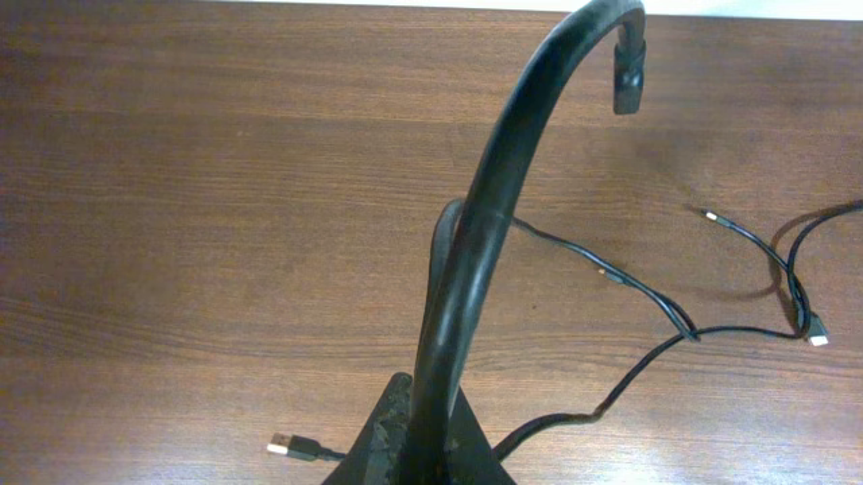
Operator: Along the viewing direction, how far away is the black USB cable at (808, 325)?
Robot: 46.7 cm
